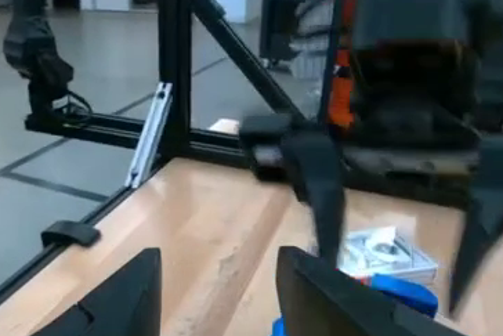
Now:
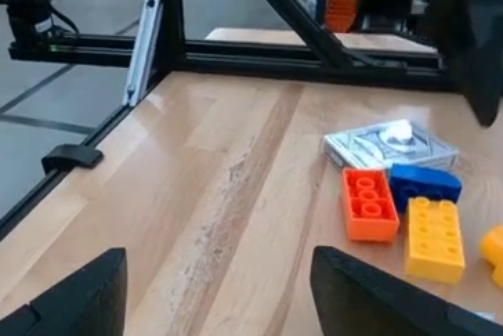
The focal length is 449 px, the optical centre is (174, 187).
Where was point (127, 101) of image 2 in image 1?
[130, 183]
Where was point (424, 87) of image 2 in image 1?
[412, 196]
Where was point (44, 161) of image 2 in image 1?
[44, 235]
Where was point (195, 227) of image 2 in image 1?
[180, 318]
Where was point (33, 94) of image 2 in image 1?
[43, 154]
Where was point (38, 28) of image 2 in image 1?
[54, 104]
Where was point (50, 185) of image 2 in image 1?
[46, 260]
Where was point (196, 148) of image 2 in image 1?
[190, 237]
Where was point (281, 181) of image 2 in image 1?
[268, 278]
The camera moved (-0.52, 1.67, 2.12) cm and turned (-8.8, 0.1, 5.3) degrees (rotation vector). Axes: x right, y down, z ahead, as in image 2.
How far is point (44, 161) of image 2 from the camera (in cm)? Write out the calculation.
In image 1: (44, 235)
Lens distortion: small
Corrected for the turn = (44, 235) rotated by (8.8, -0.1, -5.3) degrees = (46, 178)
Shift in y = 178 − 161 = 17 px
Pixels from centre = 178 − 187 = -9 px
Depth = (focal length × move down − pixels from centre × move ahead) ÷ shift = (449 × 1.67 − (-9) × 2.12) ÷ 17 = (749.83 − (-19.08)) ÷ 17 = 768.91 ÷ 17 = 45.2 cm
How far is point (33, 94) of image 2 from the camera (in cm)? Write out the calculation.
In image 1: (43, 154)
Lens distortion: small
Corrected for the turn = (43, 154) rotated by (8.8, -0.1, -5.3) degrees = (34, 96)
Shift in y = 96 − 94 = 2 px, too small to triangulate
Depth ≈ 260.3 cm
